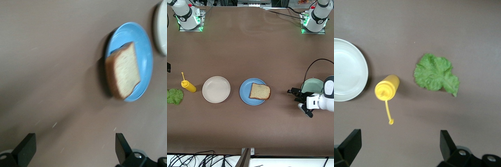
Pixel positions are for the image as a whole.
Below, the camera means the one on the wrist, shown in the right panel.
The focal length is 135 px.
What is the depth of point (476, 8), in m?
0.40
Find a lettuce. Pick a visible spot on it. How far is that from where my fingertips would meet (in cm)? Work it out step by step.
Where the fingertips would meet: pixel (401, 133), depth ~ 16.4 cm
Lettuce: pixel (436, 74), depth ~ 42.8 cm
Forward = object depth - fingertip depth = 42.8 - 16.4 = 26.4 cm
Right of the fingertips ~ 9.4 cm
Down from the fingertips ~ -9.1 cm
Straight-line distance = sqrt(forward**2 + right**2 + down**2) = sqrt(26.4**2 + 9.4**2 + (-9.1)**2) = 29.5 cm
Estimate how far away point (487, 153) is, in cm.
49.8
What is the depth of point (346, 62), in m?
0.43
